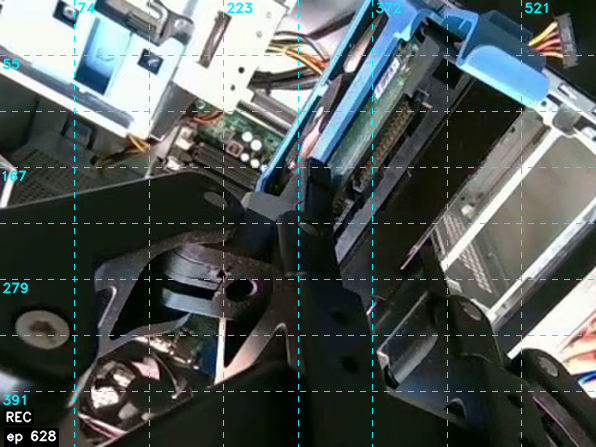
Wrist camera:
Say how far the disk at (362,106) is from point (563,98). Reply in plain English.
Looks like 16.1 cm.

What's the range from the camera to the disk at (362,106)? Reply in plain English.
About 16.4 cm from the camera.

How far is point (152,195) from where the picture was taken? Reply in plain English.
That's 10.5 cm.

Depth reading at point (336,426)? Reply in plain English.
Roughly 7.0 cm from the viewpoint.

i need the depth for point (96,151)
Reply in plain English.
Roughly 48.0 cm from the viewpoint.

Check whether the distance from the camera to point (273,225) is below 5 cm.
No.

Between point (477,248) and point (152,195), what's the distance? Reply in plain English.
About 36.2 cm, straight-line.

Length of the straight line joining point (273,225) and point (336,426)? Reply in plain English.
About 6.4 cm, straight-line.

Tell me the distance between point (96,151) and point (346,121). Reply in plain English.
Roughly 36.4 cm in a straight line.

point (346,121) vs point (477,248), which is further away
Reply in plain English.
Point (477,248) sits farther back.

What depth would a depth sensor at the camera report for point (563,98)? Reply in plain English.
The depth is 27.6 cm.

